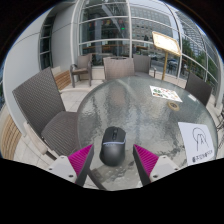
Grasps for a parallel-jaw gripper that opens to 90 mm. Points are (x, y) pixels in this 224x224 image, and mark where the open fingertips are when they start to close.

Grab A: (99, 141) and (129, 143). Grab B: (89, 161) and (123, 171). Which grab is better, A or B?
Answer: A

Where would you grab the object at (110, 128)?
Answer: [[99, 142], [129, 148]]

